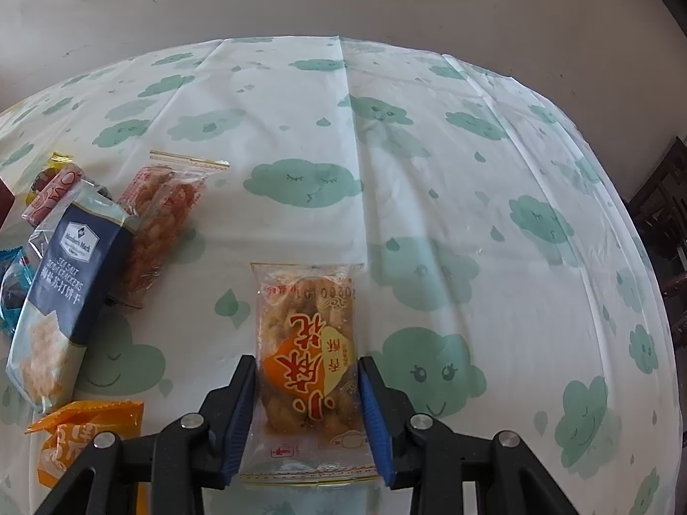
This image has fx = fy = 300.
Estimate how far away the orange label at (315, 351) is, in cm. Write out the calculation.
Real span ≈ 2.9 cm
Edges: (290, 394), (330, 327)
Span in pixels = sqrt((330 - 290)^2 + (394 - 327)^2) = 78 px
Distance = focal length * real span / span in pixels = 300 * 2.9 / 78 = 11.2 cm
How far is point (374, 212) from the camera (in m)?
0.170
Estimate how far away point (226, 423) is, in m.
0.077
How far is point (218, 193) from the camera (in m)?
0.177
